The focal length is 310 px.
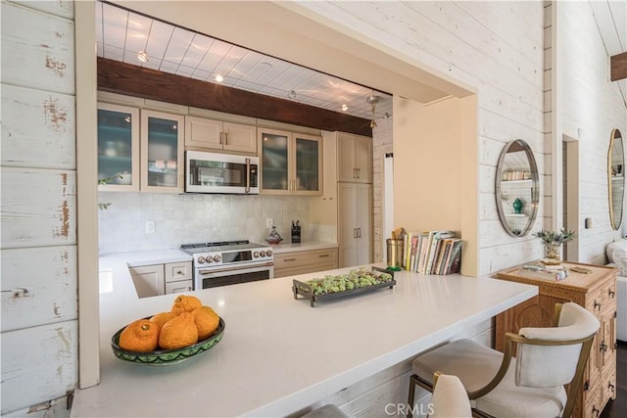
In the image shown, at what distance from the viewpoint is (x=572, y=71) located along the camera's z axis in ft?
10.2

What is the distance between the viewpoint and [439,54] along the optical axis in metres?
1.62

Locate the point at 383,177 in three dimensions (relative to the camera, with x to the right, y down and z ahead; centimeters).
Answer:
(92, -41, 406)

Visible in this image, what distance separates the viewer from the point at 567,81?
297 centimetres

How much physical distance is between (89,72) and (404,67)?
126 centimetres

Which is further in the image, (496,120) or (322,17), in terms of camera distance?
(496,120)

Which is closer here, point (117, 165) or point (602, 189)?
point (117, 165)

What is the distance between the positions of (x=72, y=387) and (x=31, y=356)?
0.11 metres

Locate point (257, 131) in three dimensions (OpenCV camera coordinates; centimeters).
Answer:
(-65, -89, 354)

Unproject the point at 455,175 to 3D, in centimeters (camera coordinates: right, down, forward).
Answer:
(88, -21, 191)

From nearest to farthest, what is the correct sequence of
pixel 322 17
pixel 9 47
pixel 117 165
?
pixel 9 47
pixel 322 17
pixel 117 165

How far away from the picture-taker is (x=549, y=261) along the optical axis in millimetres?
2033

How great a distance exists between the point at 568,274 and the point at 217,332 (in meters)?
2.18

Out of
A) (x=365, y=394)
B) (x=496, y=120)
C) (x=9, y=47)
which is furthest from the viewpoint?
(x=496, y=120)

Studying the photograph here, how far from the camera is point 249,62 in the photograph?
8.40 ft

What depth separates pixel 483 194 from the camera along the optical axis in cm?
186

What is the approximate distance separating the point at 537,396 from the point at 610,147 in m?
4.90

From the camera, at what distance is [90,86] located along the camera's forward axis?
72 centimetres

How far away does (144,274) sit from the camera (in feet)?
8.64

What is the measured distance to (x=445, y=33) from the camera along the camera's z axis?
5.42 ft

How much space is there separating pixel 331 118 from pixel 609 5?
329 cm

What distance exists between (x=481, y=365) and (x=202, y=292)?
129cm

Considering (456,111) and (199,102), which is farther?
(199,102)
